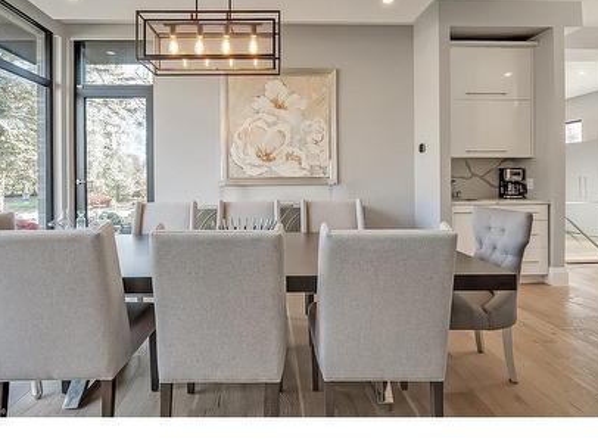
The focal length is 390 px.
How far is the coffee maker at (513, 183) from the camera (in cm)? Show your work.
Opposite edges: (513, 167), (513, 198)
Actual span ≈ 33.7 cm
Span in the image = 198 - 167 = 31 px
Distance = focal length · actual span / span in the image = 390 · 33.7 / 31 = 424.0 cm
